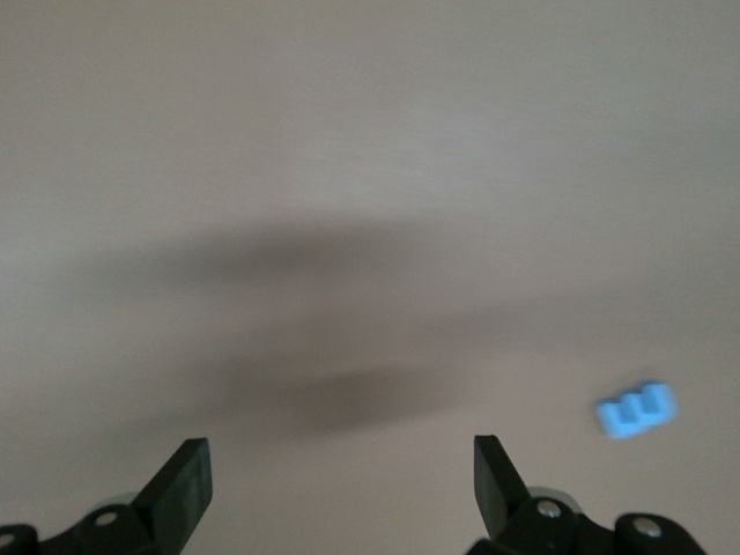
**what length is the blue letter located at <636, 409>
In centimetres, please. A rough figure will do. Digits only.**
5

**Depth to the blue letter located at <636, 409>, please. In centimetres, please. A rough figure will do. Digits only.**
26

